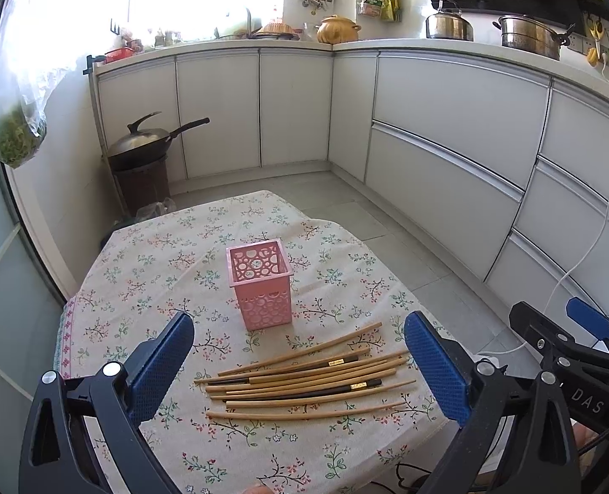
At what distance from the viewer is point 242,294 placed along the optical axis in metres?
0.307

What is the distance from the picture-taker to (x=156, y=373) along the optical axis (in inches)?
2.95

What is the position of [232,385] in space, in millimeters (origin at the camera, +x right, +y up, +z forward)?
(-90, -174, 284)

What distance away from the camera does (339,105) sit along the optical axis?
4.013 ft

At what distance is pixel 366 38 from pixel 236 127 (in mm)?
1073

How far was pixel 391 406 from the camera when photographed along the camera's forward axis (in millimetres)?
264

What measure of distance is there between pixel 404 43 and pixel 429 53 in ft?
0.379

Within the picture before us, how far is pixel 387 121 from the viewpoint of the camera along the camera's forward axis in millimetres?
937

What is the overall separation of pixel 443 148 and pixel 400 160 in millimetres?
228

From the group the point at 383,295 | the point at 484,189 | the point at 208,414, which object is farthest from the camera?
the point at 484,189

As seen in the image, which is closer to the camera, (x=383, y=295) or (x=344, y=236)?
(x=383, y=295)

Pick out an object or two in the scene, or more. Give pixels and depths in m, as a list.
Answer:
- floral tablecloth (153,263): 0.451 m
- pink perforated square holder (261,290): 0.314 m
- stand (143,187): 0.906 m

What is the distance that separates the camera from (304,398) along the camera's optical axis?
10.85 inches

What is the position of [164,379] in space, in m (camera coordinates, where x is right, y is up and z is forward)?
(-0.053, -0.051, 0.079)

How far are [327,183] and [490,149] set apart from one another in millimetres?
964

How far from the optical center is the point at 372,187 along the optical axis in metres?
1.167

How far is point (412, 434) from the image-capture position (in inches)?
9.07

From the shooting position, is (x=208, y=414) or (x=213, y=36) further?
(x=213, y=36)
